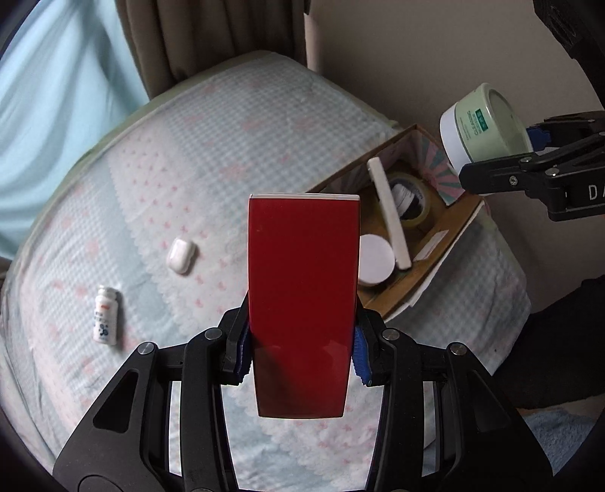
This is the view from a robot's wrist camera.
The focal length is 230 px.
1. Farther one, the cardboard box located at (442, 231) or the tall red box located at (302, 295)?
Looks like the cardboard box.
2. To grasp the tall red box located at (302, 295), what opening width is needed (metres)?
I'd put it at 0.039 m.
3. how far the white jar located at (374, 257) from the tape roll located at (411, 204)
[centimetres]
I get 11.6 cm.
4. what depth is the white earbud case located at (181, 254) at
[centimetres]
Depth: 34.1 cm.
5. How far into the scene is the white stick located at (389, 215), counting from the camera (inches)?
The white stick located at (389, 215) sits about 11.4 in away.
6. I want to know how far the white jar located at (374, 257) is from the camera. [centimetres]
30.2 cm.
